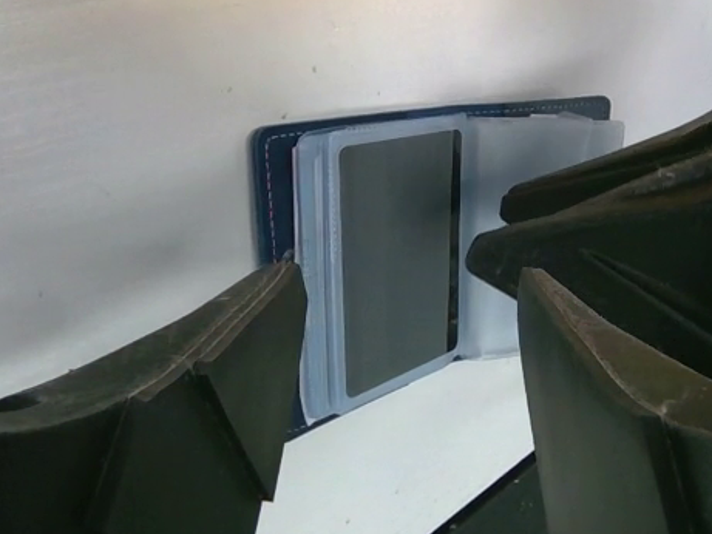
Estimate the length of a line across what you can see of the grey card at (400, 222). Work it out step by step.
Real size ≈ 8.4 cm
Opposite edges: (400, 139), (400, 374)
Size in the image = 374 - 139 = 235 px
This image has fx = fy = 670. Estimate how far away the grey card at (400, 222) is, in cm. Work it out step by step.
Depth = focal length * real size / size in the image = 670 * 8.4 / 235 = 23.9 cm
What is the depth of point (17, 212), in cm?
15.8
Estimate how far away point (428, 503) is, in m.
0.284
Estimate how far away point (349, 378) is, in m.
0.226
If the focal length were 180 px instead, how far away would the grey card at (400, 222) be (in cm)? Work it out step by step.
Depth = focal length * real size / size in the image = 180 * 8.4 / 235 = 6.4 cm
